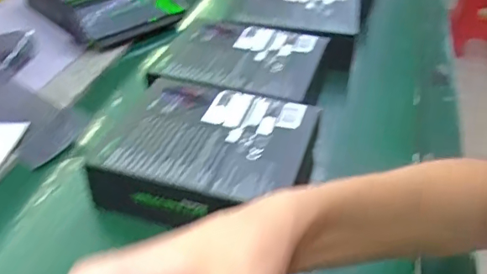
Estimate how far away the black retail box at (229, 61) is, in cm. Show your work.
Edges: (170, 43), (316, 72)
Actual span ≈ 18.5 cm
Span in pixels = sqrt((316 - 170)^2 + (72 - 43)^2) = 149 px
Focal length ≈ 490 px
Depth = focal length * actual span / span in pixels = 490 * 18.5 / 149 = 60.8 cm
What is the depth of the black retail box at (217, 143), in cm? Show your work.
Edges: (97, 144), (306, 180)
Actual span ≈ 20.5 cm
Span in pixels = sqrt((306 - 97)^2 + (180 - 144)^2) = 212 px
Depth = focal length * actual span / span in pixels = 490 * 20.5 / 212 = 47.4 cm
